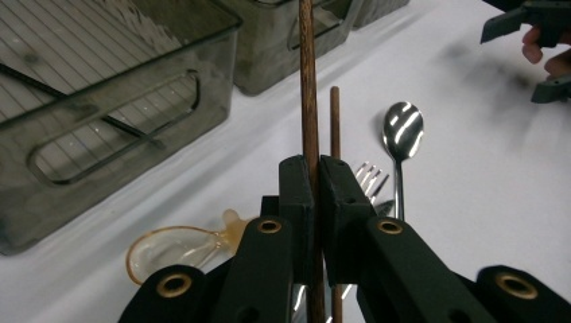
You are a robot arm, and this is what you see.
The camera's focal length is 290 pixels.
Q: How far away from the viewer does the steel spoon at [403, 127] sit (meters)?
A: Around 0.235 m.
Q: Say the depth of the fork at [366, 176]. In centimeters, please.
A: About 21.7 cm from the camera.
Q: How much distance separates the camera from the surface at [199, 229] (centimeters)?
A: Estimated at 15.7 cm.
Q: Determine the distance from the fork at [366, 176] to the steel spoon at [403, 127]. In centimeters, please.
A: It's about 5.5 cm.
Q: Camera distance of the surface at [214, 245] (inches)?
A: Depth: 6.4 in.
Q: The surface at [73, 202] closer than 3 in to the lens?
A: Nope
